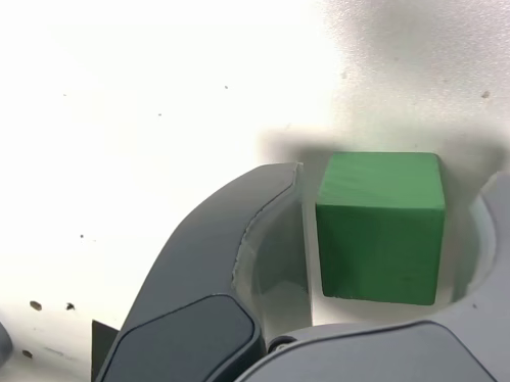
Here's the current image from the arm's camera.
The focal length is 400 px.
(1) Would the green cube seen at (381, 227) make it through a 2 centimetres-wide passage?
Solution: Nope
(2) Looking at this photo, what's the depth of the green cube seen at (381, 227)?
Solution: 127 millimetres
